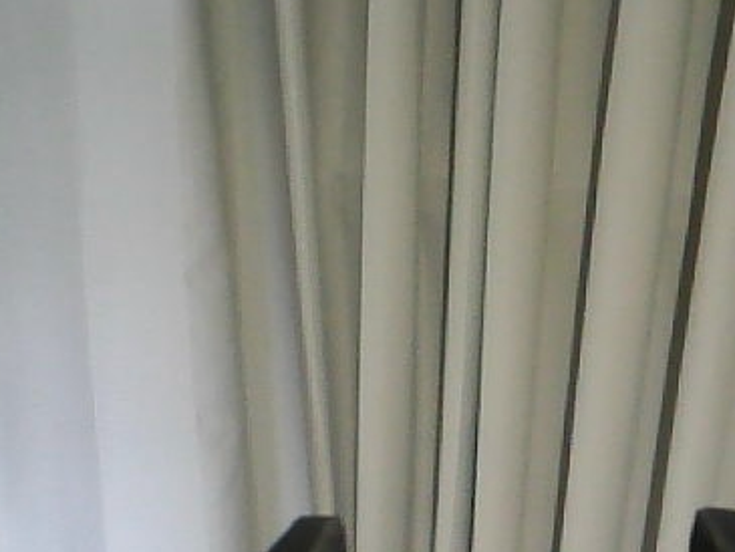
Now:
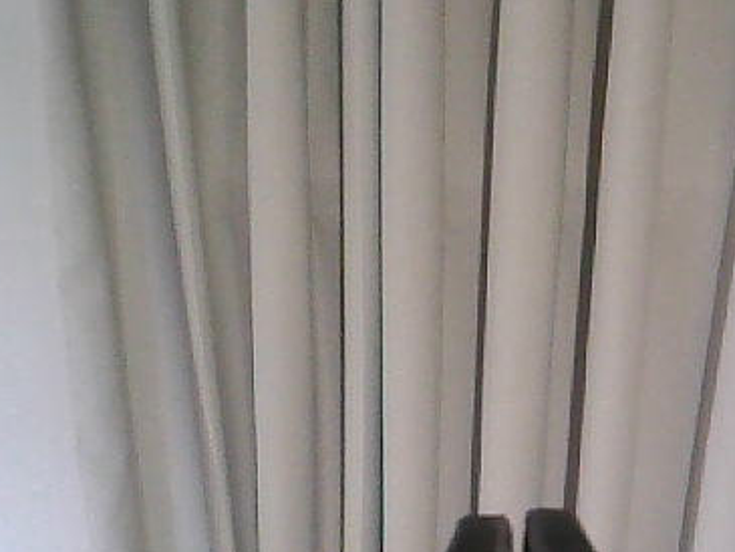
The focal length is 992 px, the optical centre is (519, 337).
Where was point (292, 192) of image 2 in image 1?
[404, 191]
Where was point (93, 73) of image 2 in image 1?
[221, 74]
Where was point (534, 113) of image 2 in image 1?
[646, 124]
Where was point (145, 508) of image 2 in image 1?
[255, 482]
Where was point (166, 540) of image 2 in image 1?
[272, 512]
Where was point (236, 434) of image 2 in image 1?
[341, 415]
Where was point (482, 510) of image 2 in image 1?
[571, 502]
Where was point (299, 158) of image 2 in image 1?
[412, 158]
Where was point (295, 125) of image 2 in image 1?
[409, 127]
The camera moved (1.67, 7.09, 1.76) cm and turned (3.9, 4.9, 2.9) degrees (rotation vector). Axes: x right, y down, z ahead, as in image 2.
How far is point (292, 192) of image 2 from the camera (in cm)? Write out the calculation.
Same point in image 1: (404, 191)
Lens distortion: small
Without the rotation = (404, 191) rotated by (-3.9, -4.9, -2.9) degrees = (313, 266)
Parallax in y = 266 - 192 = 74 px
Pixels from centre = 266 - 337 = -71 px
Depth = (focal length × move down - pixels from centre × move ahead) / parallax = (992 × 7.09 - (-71) × 1.76) / 74 = (7033.28 - (-124.96)) / 74 = 7158.24 / 74 = 96.7 cm
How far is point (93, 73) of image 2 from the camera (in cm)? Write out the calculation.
Same point in image 1: (221, 74)
Lens distortion: small
Without the rotation = (221, 74) rotated by (-3.9, -4.9, -2.9) degrees = (120, 156)
Parallax in y = 156 - 73 = 83 px
Pixels from centre = 156 - 337 = -181 px
Depth = (focal length × move down - pixels from centre × move ahead) / parallax = (992 × 7.09 - (-181) × 1.76) / 83 = (7033.28 - (-318.56)) / 83 = 7351.84 / 83 = 88.6 cm
